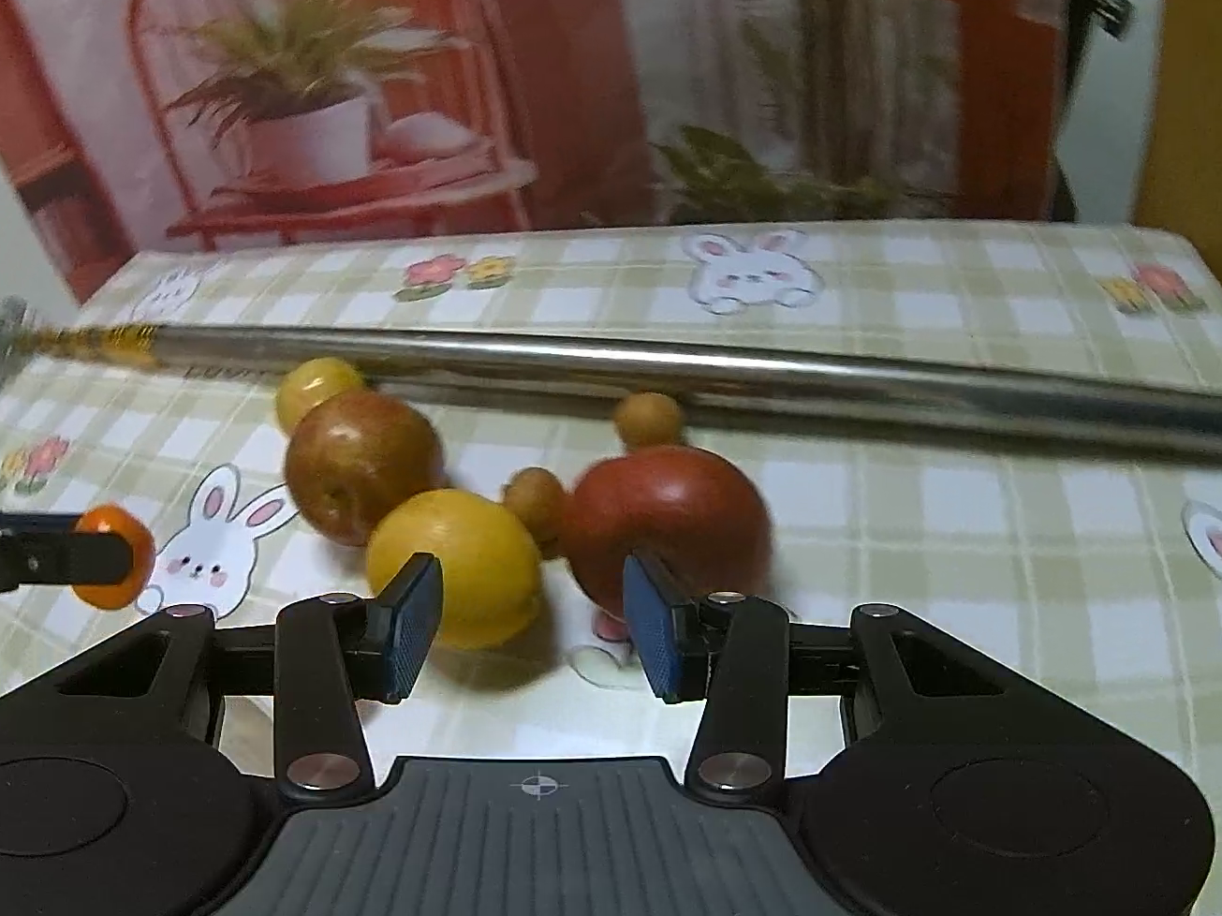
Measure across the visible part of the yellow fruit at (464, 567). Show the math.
Physical size ≈ 6.3 cm
Opposite edges: (391, 511), (533, 621)
Size in pixels = √((533 - 391)² + (621 - 511)²) = 180 px
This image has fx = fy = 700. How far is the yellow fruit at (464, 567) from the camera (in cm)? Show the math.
Distance = focal length · physical size / size in pixels = 700 · 6.3 / 180 = 24.5 cm
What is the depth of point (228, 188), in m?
0.735
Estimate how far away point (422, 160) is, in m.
0.671
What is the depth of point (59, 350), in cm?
51.3
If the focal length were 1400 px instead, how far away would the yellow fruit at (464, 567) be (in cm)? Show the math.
Distance = focal length · physical size / size in pixels = 1400 · 6.3 / 180 = 49.0 cm
